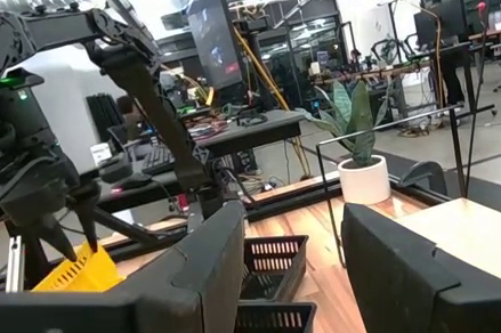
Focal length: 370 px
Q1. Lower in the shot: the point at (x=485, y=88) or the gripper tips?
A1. The gripper tips

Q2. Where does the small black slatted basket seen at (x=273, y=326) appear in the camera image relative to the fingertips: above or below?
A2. Below

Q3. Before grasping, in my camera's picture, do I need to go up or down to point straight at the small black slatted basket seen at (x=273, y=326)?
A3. down

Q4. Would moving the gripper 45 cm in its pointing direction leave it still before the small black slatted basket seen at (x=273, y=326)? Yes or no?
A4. No

